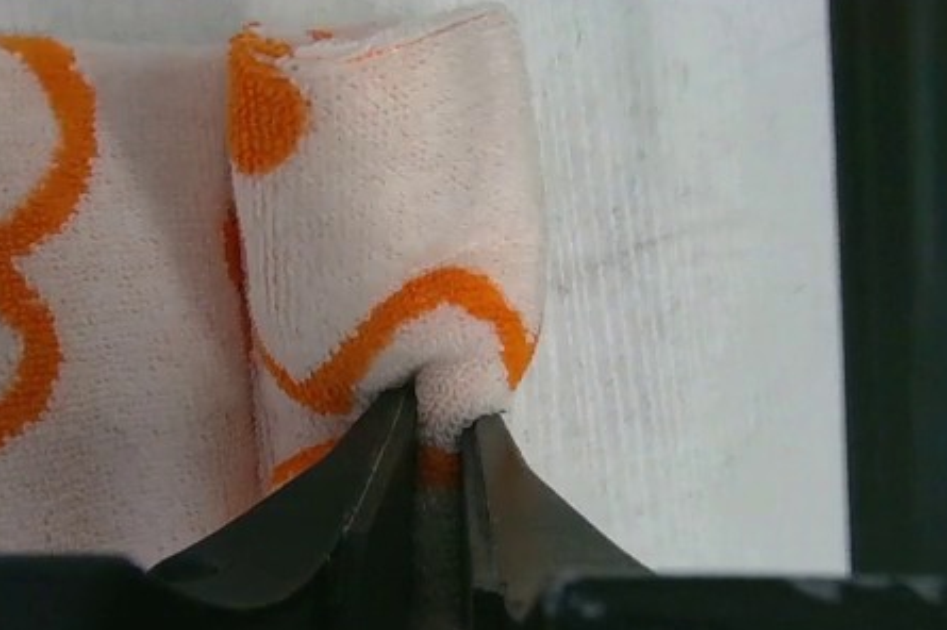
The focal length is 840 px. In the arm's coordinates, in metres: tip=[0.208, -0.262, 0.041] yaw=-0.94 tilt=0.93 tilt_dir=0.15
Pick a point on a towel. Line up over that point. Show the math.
Towel: pixel (109, 284)
Where the gripper would land: (362, 388)
Error right in the picture ≈ -0.050 m
Error up in the picture ≈ 0.023 m
Picture right, in the arm's axes = (cos(yaw), sin(yaw)) = (cos(-0.94), sin(-0.94)) = (0.590, -0.808)
Picture up, in the arm's axes = (-sin(yaw), cos(yaw)) = (0.808, 0.590)
Move = error right × picture right + error up × picture up = -0.050 × (0.590, -0.808) + 0.023 × (0.808, 0.590) = (-0.011, 0.054) m
Goal = tip + move = (0.208, -0.262) + (-0.011, 0.054) = (0.197, -0.208) m
Distance to move = √((-0.011)² + 0.054²) = 0.055 m
Lined up already (within 0.02 m)? 0.055 ≥ 0.02, so no
